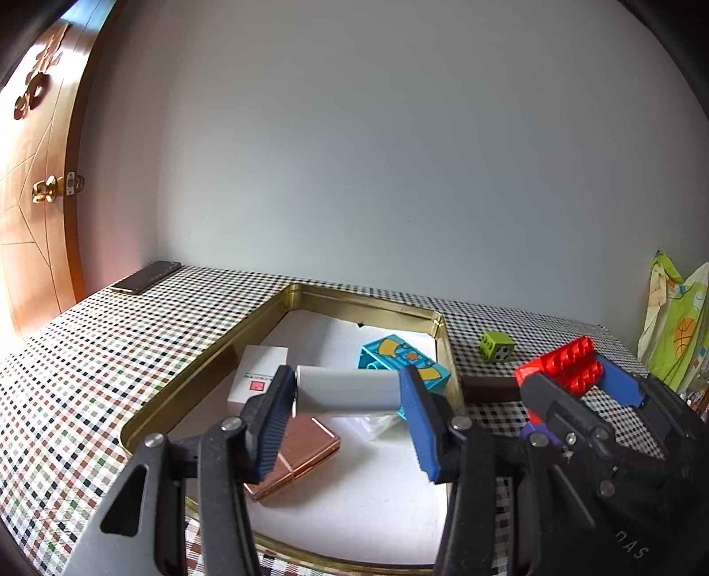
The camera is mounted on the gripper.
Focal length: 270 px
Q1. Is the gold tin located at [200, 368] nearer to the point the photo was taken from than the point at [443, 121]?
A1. Yes

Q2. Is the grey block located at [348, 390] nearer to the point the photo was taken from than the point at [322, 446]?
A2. Yes

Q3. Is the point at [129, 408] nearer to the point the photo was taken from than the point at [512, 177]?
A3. Yes

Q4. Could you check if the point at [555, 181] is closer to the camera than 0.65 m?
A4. Yes

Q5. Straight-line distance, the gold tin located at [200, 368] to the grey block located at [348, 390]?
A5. Roughly 0.138 m.

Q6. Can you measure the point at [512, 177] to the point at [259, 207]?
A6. Looks like 0.490 m.

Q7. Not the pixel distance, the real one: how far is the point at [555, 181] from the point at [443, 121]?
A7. I'd say 0.265 m.

